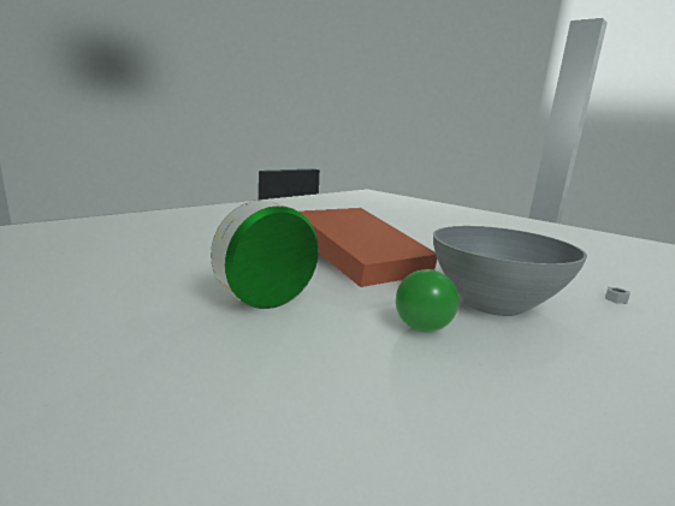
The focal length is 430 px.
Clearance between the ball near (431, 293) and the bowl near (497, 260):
2 centimeters
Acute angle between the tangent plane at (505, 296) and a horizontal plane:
54 degrees
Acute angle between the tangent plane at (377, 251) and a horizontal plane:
9 degrees
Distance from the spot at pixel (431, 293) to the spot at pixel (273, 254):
12 centimeters
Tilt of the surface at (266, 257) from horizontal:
90 degrees
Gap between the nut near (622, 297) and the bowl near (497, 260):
8 centimeters
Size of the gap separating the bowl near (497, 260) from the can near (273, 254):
10 centimeters
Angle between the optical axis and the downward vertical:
74 degrees
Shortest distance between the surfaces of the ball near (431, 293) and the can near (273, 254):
7 centimeters
